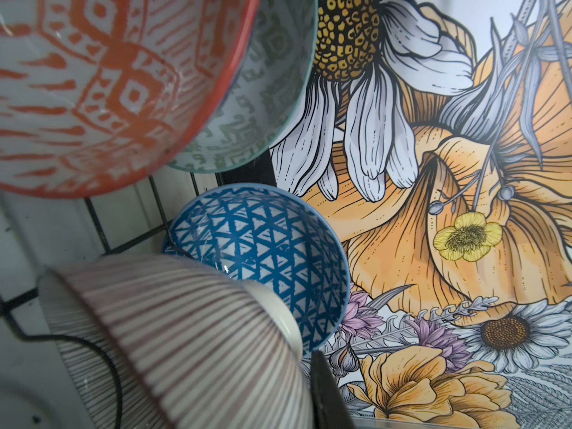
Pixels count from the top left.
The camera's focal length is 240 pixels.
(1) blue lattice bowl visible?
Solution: yes
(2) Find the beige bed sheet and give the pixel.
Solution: This image doesn't seem to have a beige bed sheet in it.
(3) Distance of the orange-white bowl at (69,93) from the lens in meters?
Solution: approx. 0.097 metres
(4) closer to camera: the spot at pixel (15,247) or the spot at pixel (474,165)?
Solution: the spot at pixel (15,247)
